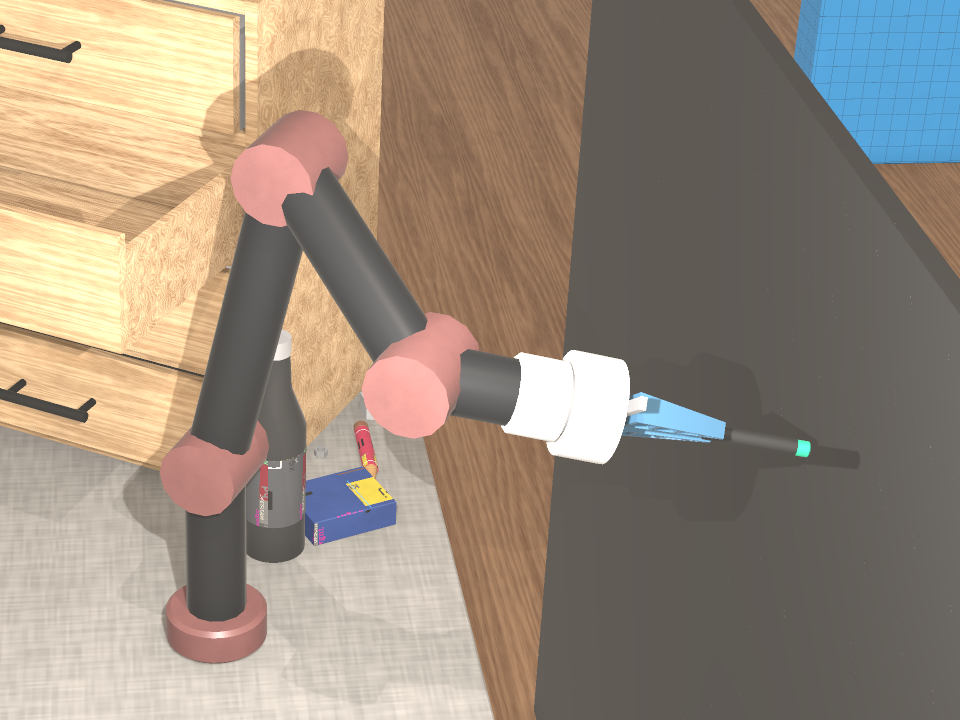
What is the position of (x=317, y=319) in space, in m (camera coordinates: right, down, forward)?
(-0.165, -0.041, 2.170)

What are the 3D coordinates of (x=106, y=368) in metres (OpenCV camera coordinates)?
(-0.371, 0.008, 2.119)

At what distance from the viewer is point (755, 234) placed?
6.723 ft

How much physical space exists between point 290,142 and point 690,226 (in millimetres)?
740

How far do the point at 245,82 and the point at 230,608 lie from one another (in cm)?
47.1

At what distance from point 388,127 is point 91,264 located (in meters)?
3.452

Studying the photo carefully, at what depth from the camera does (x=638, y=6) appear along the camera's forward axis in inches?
97.76

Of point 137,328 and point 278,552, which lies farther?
point 278,552

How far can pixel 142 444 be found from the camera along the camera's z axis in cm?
214.5

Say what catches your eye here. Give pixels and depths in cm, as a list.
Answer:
- box (346, 506): 208.0 cm

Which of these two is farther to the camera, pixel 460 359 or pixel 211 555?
pixel 211 555

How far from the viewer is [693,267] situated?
7.474 feet

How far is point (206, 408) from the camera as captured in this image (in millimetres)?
1790

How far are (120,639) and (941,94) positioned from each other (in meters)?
3.603

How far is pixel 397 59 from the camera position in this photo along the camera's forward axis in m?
5.610

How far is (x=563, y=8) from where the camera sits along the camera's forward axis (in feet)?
19.727

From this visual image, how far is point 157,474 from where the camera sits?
2.163m

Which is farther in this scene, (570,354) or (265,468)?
(265,468)
